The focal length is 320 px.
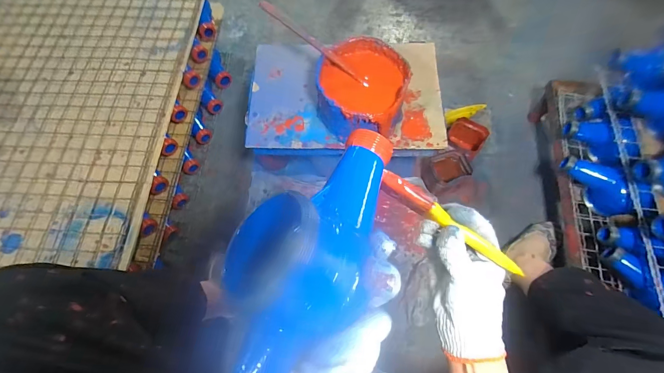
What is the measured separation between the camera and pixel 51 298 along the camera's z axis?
0.332m

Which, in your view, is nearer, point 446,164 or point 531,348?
point 531,348

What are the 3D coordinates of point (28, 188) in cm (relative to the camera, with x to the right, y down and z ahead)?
(-59.3, 0.4, 61.8)

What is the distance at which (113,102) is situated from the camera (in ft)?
2.263

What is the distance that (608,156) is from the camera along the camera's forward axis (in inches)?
26.41

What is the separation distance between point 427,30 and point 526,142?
18.47 inches

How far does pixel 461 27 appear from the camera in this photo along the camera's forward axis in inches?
39.45

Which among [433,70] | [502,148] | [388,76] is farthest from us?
[502,148]

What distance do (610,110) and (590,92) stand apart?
0.162 meters

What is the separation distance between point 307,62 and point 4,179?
2.121 ft

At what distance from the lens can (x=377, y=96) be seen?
562 millimetres

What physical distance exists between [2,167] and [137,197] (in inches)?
11.37

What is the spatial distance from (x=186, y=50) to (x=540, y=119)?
0.930m

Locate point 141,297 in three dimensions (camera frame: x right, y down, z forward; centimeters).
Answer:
(-26.8, 15.7, 44.4)

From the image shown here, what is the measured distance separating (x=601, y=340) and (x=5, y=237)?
942 millimetres

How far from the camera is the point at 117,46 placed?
0.747 m

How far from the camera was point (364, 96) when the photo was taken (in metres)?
0.565

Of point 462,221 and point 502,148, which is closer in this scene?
point 462,221

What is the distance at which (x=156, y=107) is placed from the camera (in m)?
0.688

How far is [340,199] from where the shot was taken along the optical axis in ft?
0.809

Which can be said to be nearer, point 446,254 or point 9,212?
point 446,254

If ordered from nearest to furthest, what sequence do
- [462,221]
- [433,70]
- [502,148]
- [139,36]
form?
[462,221] < [433,70] < [139,36] < [502,148]

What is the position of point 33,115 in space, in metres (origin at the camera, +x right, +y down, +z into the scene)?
(-0.634, -0.151, 0.673)
